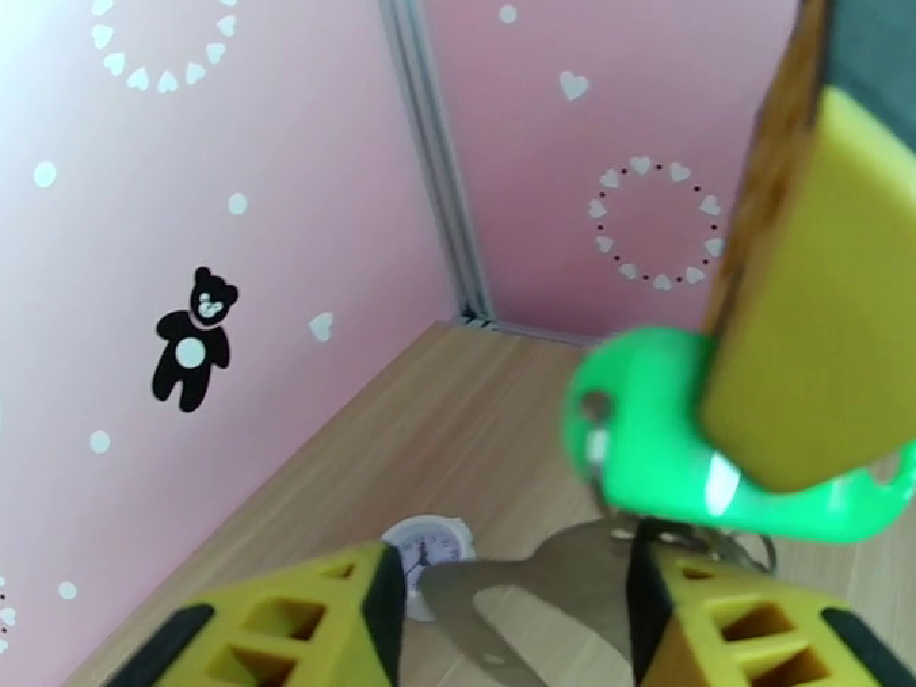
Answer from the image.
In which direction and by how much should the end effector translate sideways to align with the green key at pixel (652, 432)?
0.5 in right
